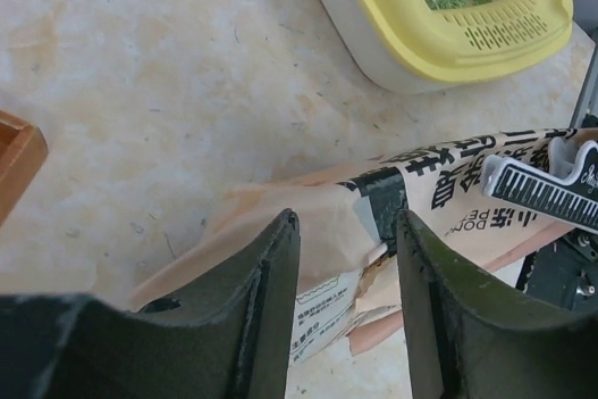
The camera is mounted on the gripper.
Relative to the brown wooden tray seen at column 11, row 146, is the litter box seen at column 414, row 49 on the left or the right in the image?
Right
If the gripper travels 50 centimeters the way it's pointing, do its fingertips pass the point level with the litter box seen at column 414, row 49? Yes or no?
Yes
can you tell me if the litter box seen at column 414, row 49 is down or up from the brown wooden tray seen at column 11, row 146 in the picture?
Up
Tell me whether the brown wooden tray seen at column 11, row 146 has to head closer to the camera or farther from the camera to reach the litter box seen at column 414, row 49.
Farther
